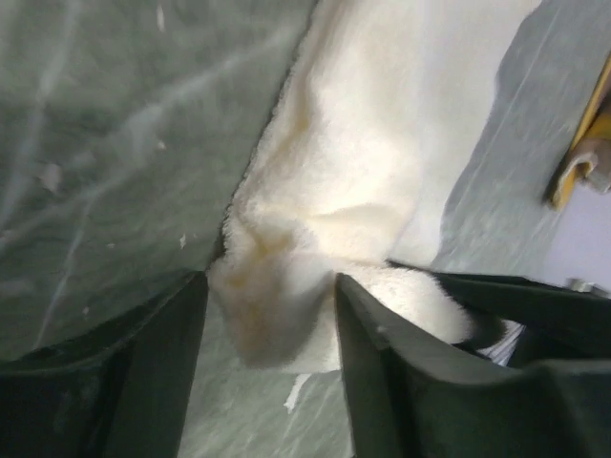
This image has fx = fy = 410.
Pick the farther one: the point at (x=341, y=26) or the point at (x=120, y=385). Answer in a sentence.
Between the point at (x=341, y=26) and the point at (x=120, y=385), the one lying at greater depth is the point at (x=341, y=26).
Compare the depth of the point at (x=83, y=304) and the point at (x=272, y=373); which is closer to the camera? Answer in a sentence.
The nearer to the camera, of the point at (x=83, y=304) and the point at (x=272, y=373), is the point at (x=83, y=304).
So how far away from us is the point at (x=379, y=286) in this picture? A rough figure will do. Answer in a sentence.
The image puts the point at (x=379, y=286) at a depth of 6 inches.
